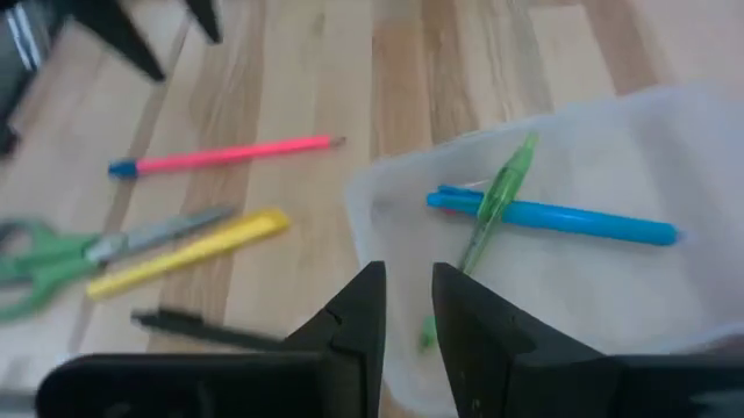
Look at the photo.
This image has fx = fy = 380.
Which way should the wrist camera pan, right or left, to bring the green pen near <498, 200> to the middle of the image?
Right
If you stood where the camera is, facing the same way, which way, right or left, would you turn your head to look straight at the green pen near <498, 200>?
Right
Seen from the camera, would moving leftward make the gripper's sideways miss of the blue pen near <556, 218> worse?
Yes
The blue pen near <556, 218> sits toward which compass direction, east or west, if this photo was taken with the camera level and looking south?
West
